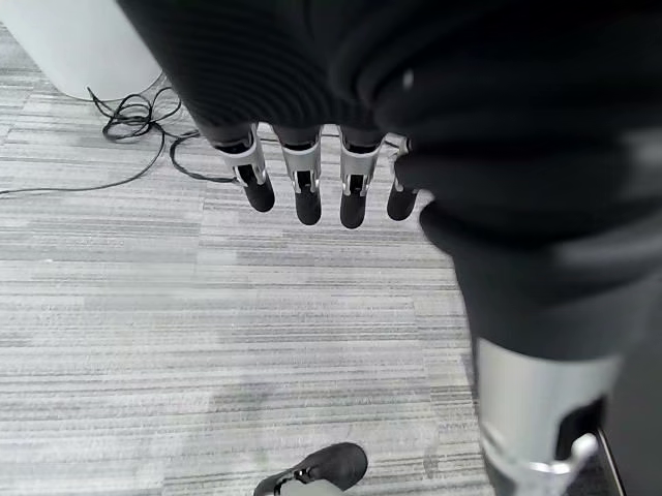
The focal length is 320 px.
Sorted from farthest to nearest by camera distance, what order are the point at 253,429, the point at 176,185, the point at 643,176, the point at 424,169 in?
the point at 176,185 > the point at 253,429 > the point at 424,169 > the point at 643,176

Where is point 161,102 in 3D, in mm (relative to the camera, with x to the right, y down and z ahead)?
(-438, -413, 811)

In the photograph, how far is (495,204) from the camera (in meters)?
0.065

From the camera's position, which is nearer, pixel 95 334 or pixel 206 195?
pixel 95 334

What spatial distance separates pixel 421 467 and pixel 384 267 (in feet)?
1.218

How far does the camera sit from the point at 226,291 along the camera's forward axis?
0.615 meters

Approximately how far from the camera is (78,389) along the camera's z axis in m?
0.506

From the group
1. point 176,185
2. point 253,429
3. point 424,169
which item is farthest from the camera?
point 176,185

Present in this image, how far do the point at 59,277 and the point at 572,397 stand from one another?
0.747 m

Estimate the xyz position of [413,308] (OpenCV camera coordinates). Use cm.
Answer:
(15.6, 8.3, 66.7)

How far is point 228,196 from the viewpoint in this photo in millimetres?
717

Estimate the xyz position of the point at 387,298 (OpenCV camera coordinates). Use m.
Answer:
(0.103, 0.062, 0.668)

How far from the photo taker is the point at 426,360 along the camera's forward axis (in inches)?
24.39

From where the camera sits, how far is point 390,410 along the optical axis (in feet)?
1.856

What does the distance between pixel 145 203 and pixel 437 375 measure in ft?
2.224

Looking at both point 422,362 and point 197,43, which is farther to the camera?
point 422,362

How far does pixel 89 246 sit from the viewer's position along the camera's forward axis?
2.024 ft

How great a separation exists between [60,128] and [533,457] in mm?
996

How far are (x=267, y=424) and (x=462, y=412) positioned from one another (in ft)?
1.123

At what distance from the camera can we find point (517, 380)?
0.087m

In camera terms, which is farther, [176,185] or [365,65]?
[176,185]

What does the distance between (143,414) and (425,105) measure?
599 millimetres

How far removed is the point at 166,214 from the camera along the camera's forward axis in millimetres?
672
